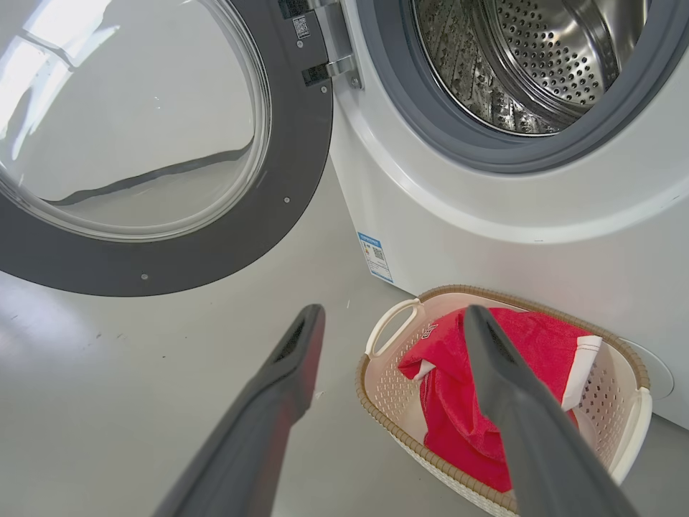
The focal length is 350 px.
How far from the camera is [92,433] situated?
0.718 metres

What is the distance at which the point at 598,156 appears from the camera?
1.022ft

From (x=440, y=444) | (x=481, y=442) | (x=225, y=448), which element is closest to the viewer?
(x=225, y=448)

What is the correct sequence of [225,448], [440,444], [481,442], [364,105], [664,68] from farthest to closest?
[364,105], [440,444], [481,442], [664,68], [225,448]

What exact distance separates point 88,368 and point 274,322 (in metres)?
0.479

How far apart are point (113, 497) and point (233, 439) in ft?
2.384

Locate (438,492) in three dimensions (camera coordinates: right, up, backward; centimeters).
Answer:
(12.2, -30.8, -43.2)

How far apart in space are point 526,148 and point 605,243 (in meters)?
0.126

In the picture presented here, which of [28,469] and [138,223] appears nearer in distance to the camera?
[138,223]

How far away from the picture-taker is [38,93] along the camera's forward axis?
0.380 metres

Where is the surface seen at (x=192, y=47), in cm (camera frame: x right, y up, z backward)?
(-16.1, 22.6, -41.0)

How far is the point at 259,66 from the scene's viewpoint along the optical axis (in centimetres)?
44.3

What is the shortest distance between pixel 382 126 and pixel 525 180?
220mm

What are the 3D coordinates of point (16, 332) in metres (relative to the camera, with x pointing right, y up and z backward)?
(-1.001, -0.229, -1.141)

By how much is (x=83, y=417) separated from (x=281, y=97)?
2.510ft

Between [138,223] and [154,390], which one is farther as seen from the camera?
[154,390]

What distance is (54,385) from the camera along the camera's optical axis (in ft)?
2.875

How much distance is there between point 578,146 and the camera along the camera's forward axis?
0.319 metres

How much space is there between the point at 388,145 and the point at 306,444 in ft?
1.567

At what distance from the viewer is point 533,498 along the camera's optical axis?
57 millimetres

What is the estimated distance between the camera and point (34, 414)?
0.813 metres

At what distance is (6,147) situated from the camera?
0.384 m

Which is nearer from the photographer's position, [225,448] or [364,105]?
[225,448]
